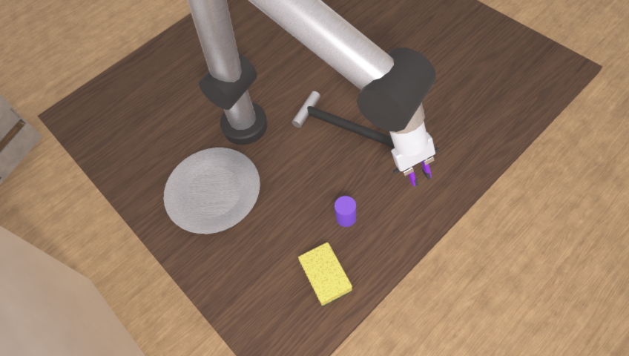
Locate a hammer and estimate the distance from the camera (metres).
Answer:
(337, 121), 1.209 metres

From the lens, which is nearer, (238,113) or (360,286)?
(360,286)

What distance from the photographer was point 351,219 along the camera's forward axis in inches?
41.77

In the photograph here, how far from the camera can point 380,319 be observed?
71.21 inches

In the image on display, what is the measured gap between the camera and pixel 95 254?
2052 millimetres

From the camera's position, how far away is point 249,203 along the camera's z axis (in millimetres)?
1120

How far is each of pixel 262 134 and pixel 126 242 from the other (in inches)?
45.75

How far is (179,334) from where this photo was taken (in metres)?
1.848

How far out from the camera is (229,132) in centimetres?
120.8

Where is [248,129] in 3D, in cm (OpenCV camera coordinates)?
(-17.2, -12.6, 120.7)

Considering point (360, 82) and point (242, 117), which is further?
point (242, 117)

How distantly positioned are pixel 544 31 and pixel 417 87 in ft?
6.965

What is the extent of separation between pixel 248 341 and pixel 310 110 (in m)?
0.596

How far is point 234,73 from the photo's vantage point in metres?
1.032

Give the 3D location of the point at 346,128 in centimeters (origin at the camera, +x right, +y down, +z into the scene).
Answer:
(8.2, -12.8, 120.8)

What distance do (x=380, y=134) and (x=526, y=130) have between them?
36.6cm

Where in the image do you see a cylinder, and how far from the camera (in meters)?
(346, 211), 1.036 meters

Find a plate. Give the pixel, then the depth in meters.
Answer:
(211, 190), 1.162 meters

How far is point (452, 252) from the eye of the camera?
191.5 centimetres

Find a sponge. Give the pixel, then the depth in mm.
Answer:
[325, 274], 1000 mm

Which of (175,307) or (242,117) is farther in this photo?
(175,307)
